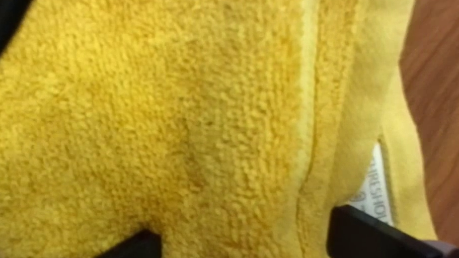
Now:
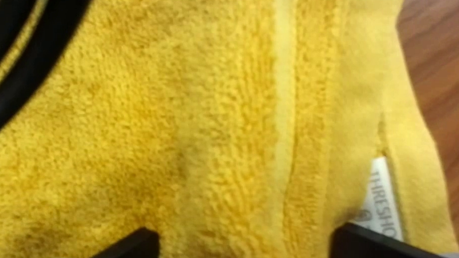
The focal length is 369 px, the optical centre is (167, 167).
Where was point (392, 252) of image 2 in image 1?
on the gripper
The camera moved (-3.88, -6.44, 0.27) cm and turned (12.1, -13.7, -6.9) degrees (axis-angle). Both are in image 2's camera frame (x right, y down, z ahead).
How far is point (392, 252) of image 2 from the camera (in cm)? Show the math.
Match in image 1: it moves with the camera, so can't triangulate
Estimated depth ≈ 11.0 cm
